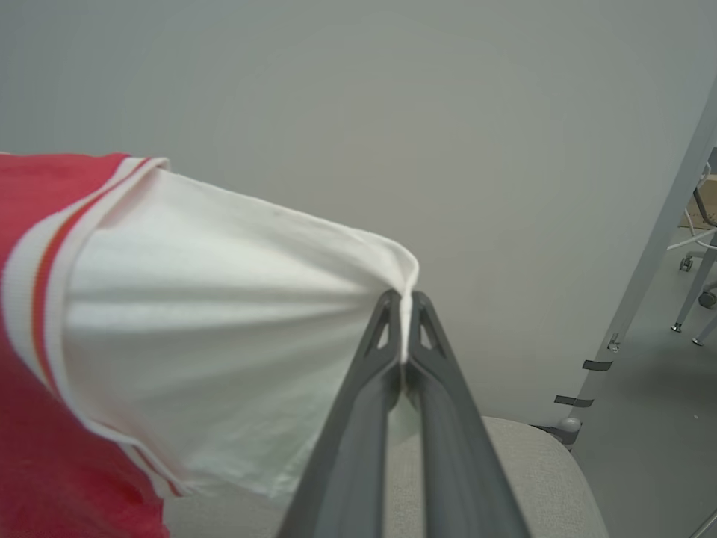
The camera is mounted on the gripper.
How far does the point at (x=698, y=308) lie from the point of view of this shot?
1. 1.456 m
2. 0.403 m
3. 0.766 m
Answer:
1
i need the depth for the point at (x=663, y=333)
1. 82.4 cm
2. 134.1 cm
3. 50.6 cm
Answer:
2
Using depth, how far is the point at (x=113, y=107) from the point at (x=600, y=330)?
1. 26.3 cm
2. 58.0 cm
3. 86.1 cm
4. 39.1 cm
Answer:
3
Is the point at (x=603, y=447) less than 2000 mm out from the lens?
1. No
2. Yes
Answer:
2
